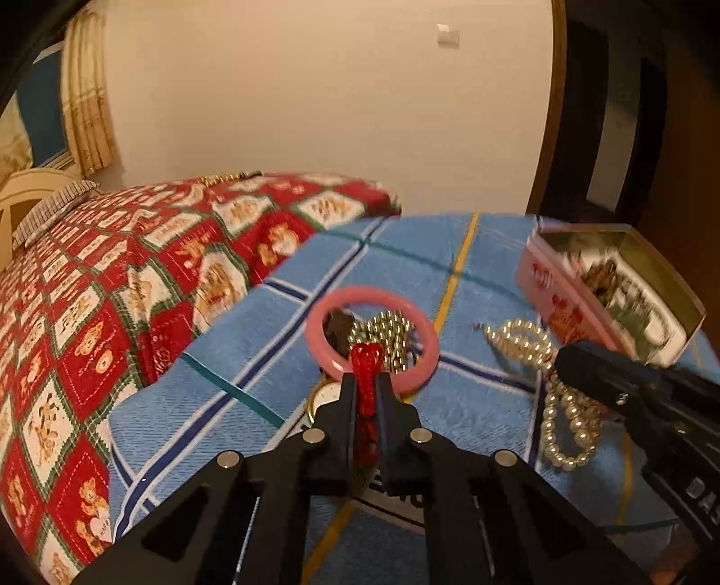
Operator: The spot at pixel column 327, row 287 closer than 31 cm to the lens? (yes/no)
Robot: Yes
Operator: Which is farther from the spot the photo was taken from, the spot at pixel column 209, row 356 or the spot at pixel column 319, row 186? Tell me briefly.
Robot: Looks like the spot at pixel column 319, row 186.
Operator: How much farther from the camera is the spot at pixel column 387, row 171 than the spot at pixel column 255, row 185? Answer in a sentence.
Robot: That's about 81.7 cm.
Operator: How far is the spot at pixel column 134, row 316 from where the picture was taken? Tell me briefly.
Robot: Approximately 17.4 cm.
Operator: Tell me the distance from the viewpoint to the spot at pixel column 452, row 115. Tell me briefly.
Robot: Somewhere near 91.5 cm.
